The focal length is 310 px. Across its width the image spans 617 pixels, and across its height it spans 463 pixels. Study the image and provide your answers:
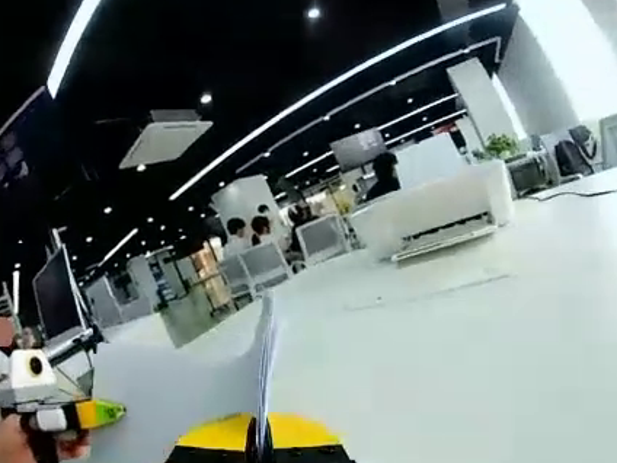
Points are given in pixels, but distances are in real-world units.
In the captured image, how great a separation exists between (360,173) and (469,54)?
360.2cm

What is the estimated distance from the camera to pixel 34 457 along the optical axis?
15.6 centimetres

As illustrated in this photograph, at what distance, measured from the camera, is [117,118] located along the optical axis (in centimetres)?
262.8

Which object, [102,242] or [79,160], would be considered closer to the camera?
[79,160]

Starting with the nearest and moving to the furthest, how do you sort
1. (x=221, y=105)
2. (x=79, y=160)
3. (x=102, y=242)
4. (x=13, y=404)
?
1. (x=13, y=404)
2. (x=79, y=160)
3. (x=221, y=105)
4. (x=102, y=242)

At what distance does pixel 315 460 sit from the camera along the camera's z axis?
6.7 cm

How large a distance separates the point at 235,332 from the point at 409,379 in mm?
488

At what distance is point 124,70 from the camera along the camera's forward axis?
6.952 feet

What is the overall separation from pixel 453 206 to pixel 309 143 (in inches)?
202.61

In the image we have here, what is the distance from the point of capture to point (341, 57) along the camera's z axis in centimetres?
362.8

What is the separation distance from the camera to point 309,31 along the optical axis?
2869 mm

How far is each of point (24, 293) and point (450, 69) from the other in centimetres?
851.5

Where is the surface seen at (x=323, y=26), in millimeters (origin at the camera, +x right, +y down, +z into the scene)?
(271, -2288, 2873)

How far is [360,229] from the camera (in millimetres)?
780

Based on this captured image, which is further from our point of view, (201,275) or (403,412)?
(201,275)

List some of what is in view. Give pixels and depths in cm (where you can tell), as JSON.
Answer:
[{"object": "white printer", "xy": [438, 214], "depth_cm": 71.1}, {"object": "papers", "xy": [262, 360]}, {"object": "table", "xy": [518, 360]}]

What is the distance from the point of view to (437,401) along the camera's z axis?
20.4 centimetres

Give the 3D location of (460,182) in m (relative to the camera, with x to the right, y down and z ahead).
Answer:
(0.353, -0.121, 0.644)
